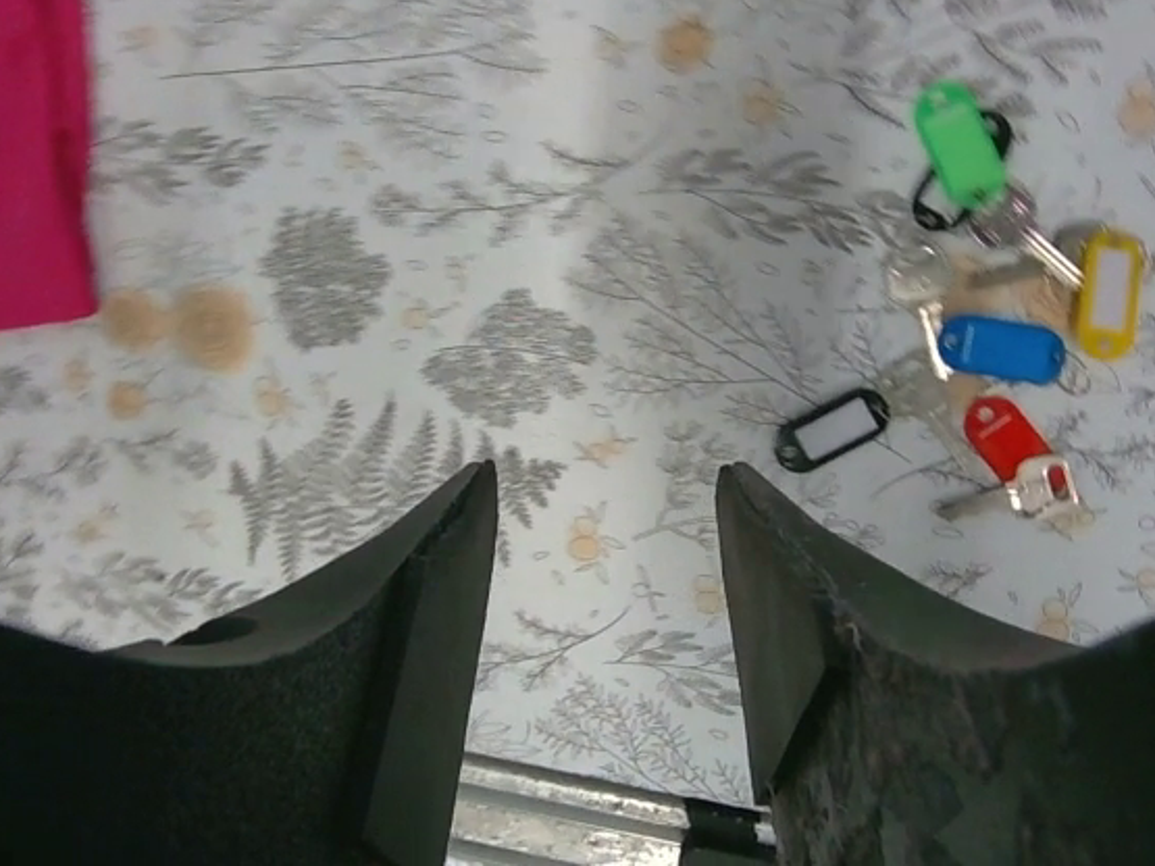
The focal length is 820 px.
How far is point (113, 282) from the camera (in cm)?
36.7
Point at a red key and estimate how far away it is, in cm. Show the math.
Location: (995, 427)
Opposite edges: (974, 401), (1023, 460)
Size in pixels = sqrt((1023 - 974)**2 + (460 - 401)**2) = 77 px
Physical size ~ 3.0 cm
Depth = focal length * physical size / size in pixels = 820 * 3.0 / 77 = 31.9 cm
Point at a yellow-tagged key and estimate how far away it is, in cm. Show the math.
Location: (1116, 257)
Opposite edges: (1099, 359), (1120, 231)
Size in pixels = sqrt((1120 - 1099)**2 + (359 - 231)**2) = 130 px
Physical size ~ 4.8 cm
Depth = focal length * physical size / size in pixels = 820 * 4.8 / 130 = 30.3 cm
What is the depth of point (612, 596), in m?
0.353
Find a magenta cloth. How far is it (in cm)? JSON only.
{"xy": [15, 261], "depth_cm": 35.7}
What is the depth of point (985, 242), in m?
0.310
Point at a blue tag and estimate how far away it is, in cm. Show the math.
Location: (991, 346)
Opposite edges: (939, 338), (1064, 359)
Size in pixels = sqrt((1064 - 939)**2 + (359 - 338)**2) = 127 px
Physical size ~ 4.7 cm
Depth = focal length * physical size / size in pixels = 820 * 4.7 / 127 = 30.3 cm
